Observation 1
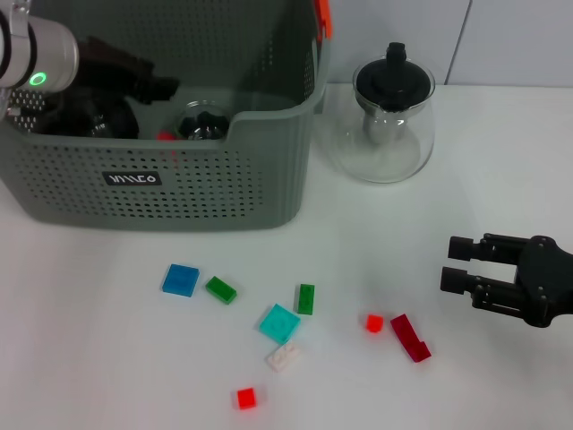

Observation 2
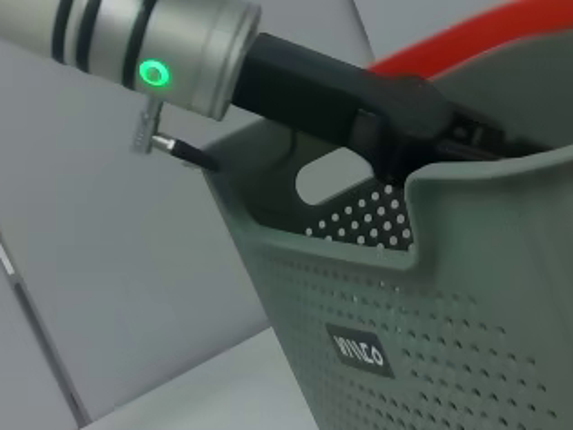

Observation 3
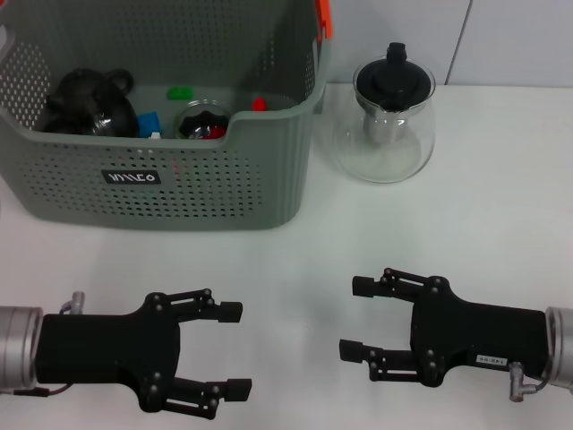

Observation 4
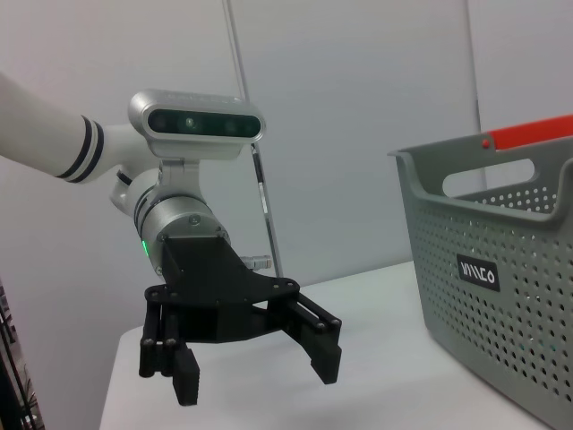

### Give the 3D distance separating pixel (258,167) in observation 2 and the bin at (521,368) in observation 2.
29.8 centimetres

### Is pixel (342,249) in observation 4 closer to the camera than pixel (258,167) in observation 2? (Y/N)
N

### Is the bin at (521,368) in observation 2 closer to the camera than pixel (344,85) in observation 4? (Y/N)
Y

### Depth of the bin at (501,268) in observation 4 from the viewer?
39.0 centimetres

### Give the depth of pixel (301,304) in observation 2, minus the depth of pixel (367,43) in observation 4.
-25.4 centimetres

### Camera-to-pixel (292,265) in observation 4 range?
84.0 centimetres

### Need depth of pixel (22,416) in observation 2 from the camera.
88.1 centimetres

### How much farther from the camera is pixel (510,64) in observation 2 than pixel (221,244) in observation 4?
29.5 centimetres

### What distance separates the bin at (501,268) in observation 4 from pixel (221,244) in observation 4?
20.3 centimetres

